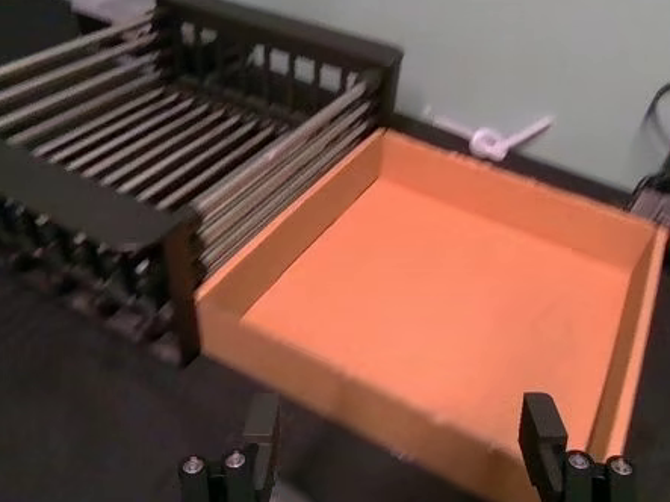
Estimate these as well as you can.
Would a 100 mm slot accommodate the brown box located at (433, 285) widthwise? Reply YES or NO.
NO
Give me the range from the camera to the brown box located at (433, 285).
0.362 m
